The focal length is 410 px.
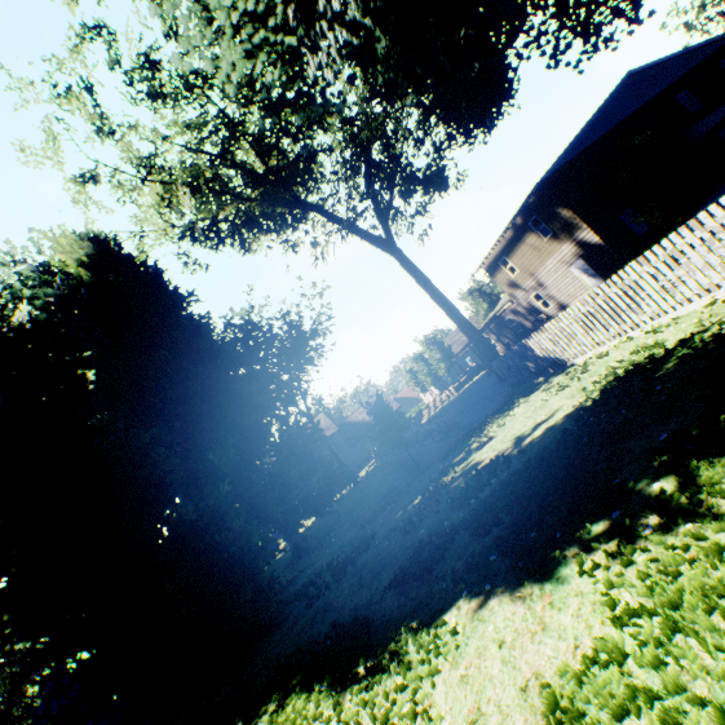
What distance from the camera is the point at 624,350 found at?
839 centimetres

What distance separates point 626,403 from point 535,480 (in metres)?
1.69

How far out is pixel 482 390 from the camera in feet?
80.7

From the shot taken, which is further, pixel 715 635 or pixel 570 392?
pixel 570 392

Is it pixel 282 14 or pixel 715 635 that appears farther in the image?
pixel 282 14

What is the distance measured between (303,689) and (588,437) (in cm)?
513

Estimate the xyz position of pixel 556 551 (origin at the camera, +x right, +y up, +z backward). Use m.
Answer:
(1.80, -1.76, -3.81)

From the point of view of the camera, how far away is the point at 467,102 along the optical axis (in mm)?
16097

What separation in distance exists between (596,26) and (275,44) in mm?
10914

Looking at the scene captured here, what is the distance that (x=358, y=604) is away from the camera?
706 cm

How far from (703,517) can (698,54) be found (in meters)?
38.5

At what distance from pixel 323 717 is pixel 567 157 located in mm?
28344

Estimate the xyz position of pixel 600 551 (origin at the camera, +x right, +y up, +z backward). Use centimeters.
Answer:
(200, -159, -343)

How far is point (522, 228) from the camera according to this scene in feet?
88.5

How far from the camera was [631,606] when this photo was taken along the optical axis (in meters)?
2.70

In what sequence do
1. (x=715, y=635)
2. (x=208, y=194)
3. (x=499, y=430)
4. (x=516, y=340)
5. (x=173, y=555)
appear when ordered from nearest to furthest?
1. (x=715, y=635)
2. (x=499, y=430)
3. (x=173, y=555)
4. (x=208, y=194)
5. (x=516, y=340)

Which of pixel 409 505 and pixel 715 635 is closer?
pixel 715 635

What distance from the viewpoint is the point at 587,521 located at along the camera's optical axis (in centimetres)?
389

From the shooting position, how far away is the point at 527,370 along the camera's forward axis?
43.6ft

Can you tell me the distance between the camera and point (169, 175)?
73.4 feet

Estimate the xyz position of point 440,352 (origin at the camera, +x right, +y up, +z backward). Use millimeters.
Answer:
(9058, 1186, -48012)

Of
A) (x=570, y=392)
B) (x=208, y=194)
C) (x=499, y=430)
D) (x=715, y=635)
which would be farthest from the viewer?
(x=208, y=194)

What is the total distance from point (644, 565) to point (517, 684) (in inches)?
47.9
